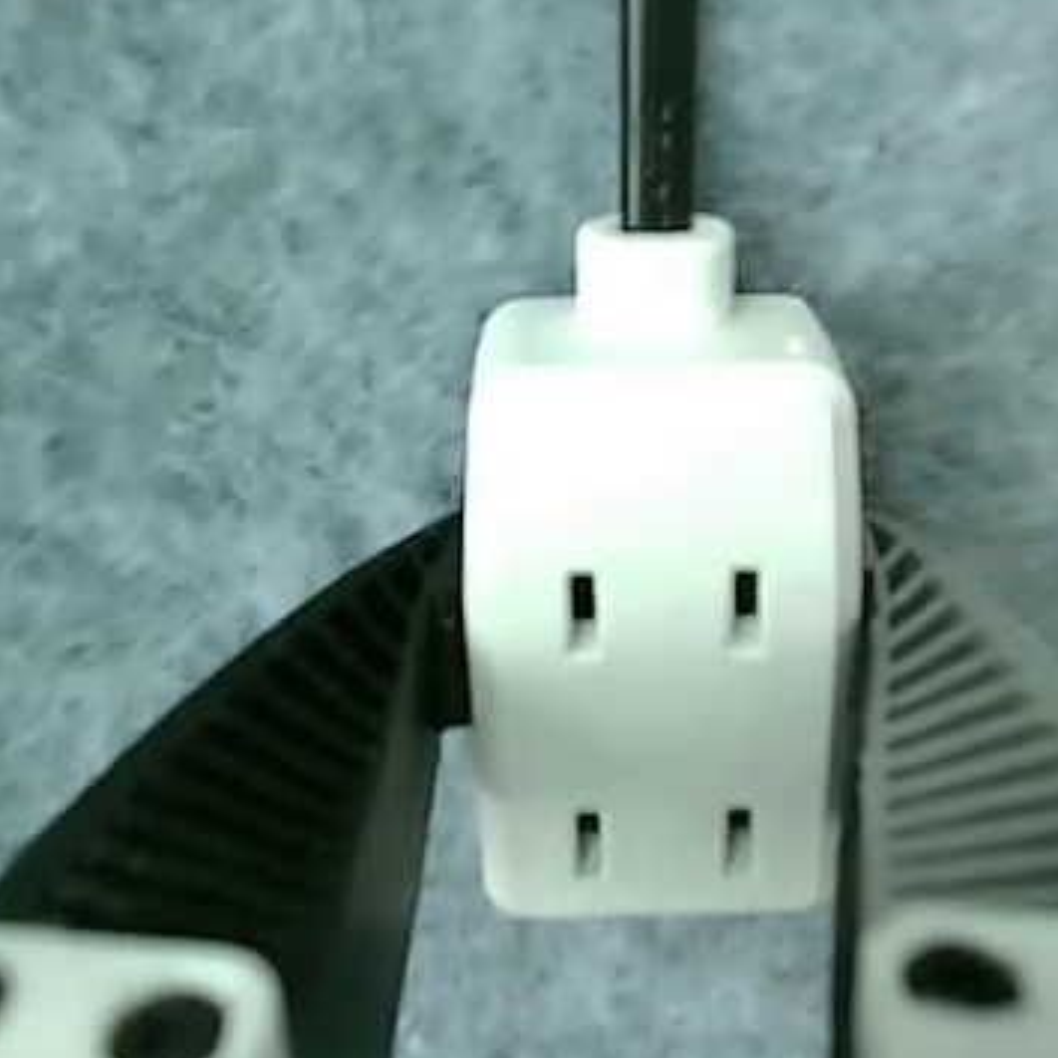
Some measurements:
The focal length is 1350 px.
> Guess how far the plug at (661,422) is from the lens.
4.3in
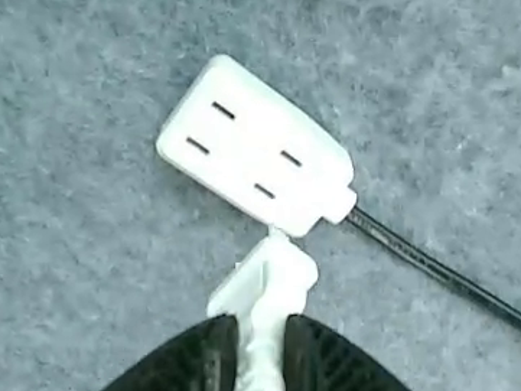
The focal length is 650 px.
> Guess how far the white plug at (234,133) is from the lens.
7.1in
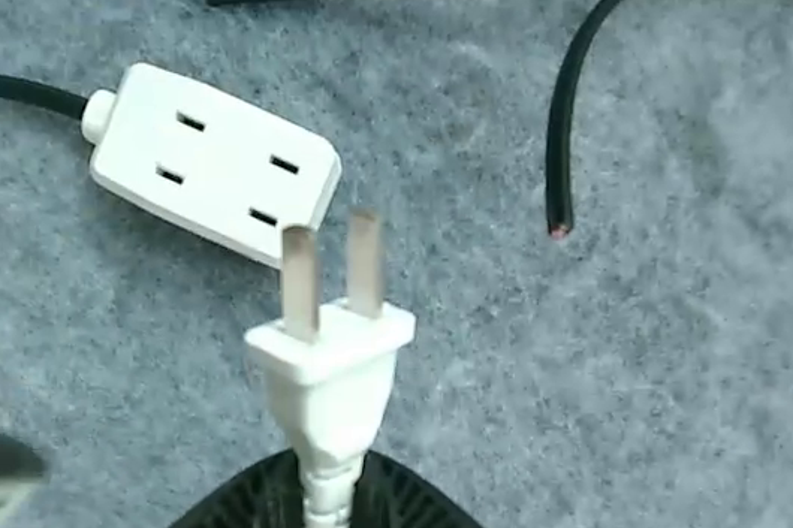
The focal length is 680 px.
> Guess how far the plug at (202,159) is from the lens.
5.9in
